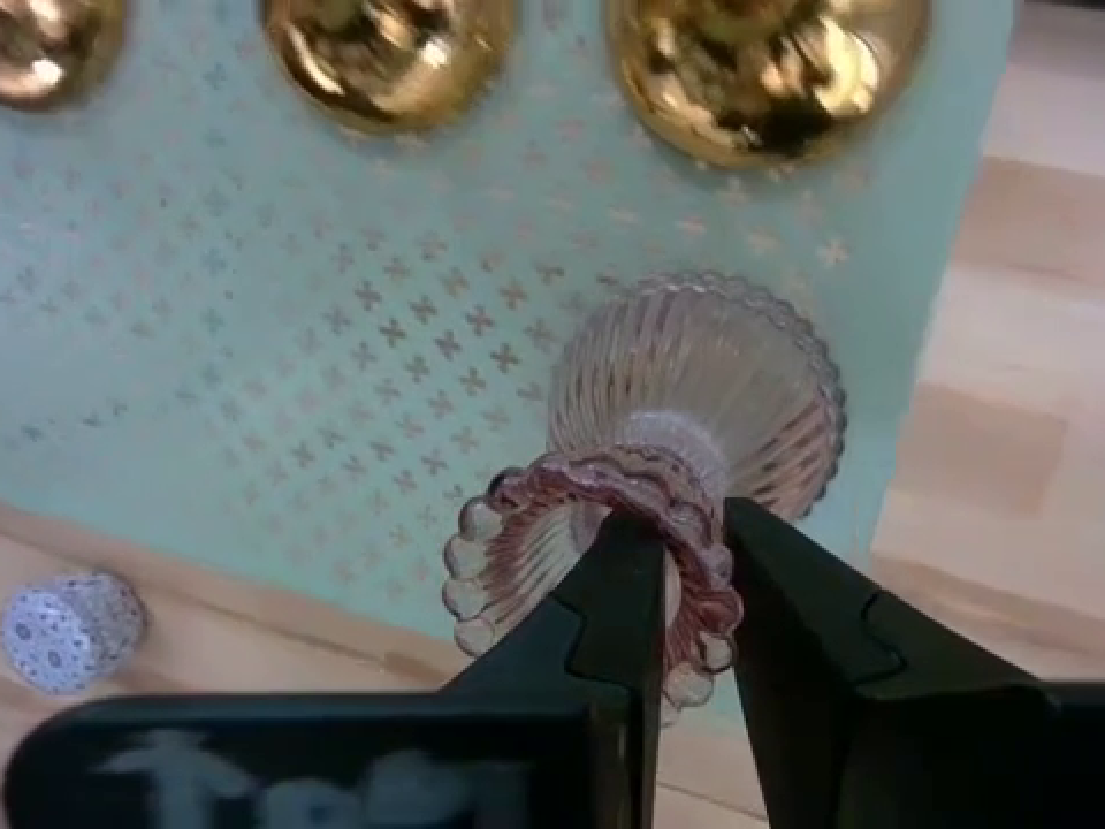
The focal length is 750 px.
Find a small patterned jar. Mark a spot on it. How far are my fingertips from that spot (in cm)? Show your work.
Where the fingertips would meet: at (708, 541), depth ≈ 10.9 cm
Small patterned jar: at (72, 625), depth ≈ 38.1 cm
Ahead = object depth - fingertip depth = 38.1 - 10.9 = 27.2 cm
Right of the fingertips ≈ -30.1 cm
Down from the fingertips ≈ 9.0 cm
Straight-line distance = sqrt(ahead^2 + right^2 + down^2) = sqrt(27.2^2 + (-30.1)^2 + 9.0^2) = 41.6 cm
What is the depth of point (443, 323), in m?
0.19
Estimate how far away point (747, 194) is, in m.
0.16
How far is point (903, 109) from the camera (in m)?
0.15
